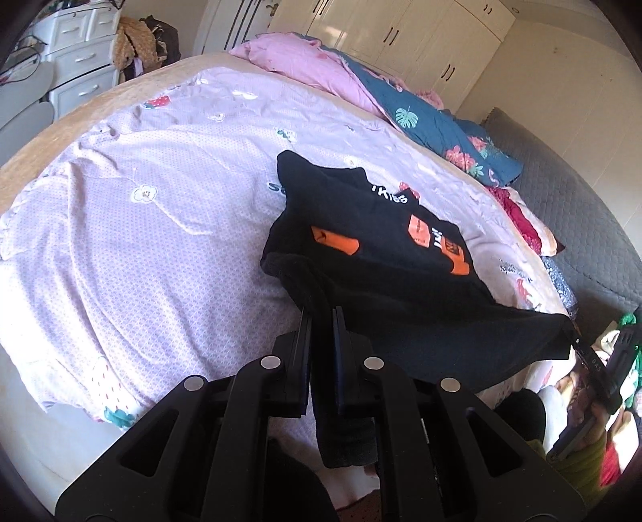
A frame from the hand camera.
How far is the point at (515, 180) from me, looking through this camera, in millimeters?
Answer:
Approximately 1354 millimeters
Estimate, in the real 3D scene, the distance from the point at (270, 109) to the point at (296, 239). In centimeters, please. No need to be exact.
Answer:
Approximately 42 centimeters
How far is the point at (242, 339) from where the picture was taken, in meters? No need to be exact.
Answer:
Approximately 0.19 meters
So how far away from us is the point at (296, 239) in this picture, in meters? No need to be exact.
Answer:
Approximately 0.27 meters
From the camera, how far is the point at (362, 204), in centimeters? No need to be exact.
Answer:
Approximately 37 centimeters
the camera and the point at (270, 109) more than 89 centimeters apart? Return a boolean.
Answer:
False
